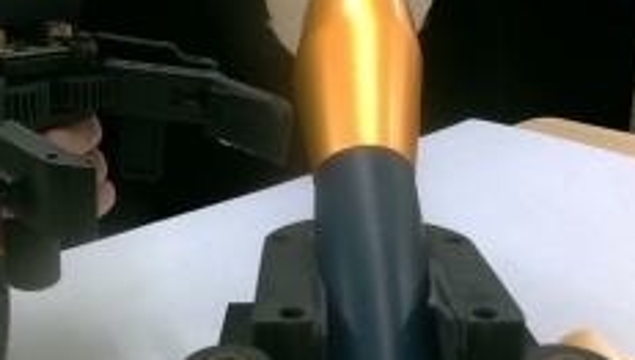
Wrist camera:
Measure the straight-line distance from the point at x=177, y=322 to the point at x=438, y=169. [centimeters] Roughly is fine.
29
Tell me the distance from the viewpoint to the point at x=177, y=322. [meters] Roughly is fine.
0.38
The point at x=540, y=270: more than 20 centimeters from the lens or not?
yes
